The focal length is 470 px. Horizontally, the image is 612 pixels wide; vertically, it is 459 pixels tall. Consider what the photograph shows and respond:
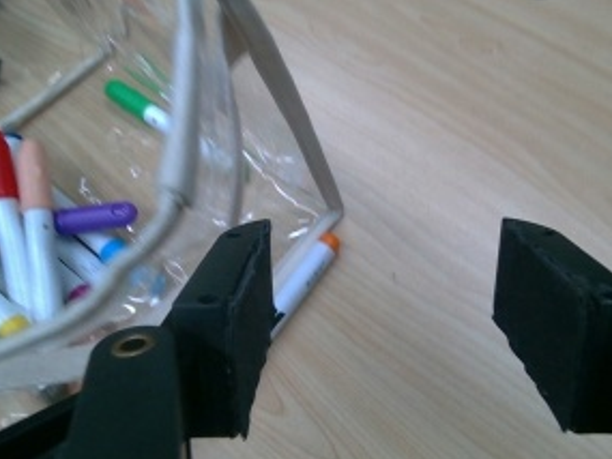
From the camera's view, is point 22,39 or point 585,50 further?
point 22,39

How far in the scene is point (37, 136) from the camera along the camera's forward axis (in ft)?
1.181

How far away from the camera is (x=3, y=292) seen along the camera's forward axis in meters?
0.274

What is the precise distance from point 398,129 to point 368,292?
12.4cm

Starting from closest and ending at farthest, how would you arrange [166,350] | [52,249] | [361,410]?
[166,350]
[361,410]
[52,249]

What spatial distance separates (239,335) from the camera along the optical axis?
0.250ft

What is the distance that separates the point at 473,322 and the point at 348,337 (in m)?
0.075

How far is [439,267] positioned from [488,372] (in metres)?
0.068

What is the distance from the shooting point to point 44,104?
36.7 centimetres

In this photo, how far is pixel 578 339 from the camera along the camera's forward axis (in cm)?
7.0

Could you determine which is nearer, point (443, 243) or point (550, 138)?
point (443, 243)

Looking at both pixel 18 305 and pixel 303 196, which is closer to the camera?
pixel 18 305

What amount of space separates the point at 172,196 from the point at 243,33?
79 millimetres

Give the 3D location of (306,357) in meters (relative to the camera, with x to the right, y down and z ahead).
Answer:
(0.001, 0.074, 0.275)

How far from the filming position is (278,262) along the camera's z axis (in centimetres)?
29.9

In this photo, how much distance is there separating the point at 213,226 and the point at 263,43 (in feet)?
0.546

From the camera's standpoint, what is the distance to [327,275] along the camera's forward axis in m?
0.294

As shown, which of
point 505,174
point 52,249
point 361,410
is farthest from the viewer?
point 505,174

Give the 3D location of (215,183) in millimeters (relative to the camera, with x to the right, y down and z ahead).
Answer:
(-60, -32, 324)

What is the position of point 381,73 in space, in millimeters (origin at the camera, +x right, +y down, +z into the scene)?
(59, -121, 356)

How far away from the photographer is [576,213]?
29.3 cm

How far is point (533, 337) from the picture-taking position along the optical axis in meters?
0.085

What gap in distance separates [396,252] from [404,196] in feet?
0.135
